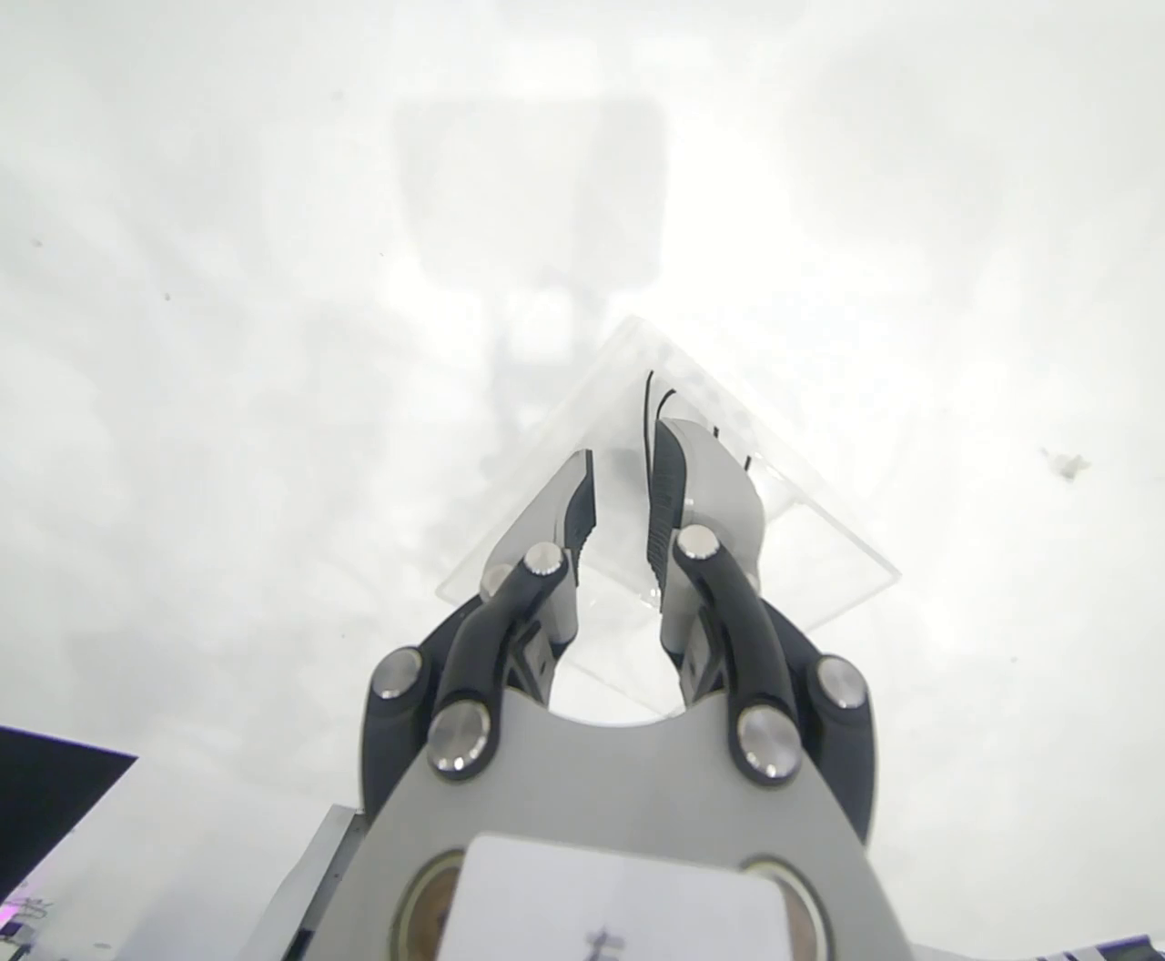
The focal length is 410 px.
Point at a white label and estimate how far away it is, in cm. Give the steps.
Pixel: (528, 899)
Edges: (454, 897), (782, 897)
Size in pixels = 782 − 454 = 328 px
Real size ≈ 3.6 cm
Depth = focal length × real size ÷ size in pixels = 410 × 3.6 ÷ 328 = 4.5 cm
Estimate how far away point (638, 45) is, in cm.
9.3
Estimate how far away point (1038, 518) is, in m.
0.15
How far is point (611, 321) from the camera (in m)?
0.12
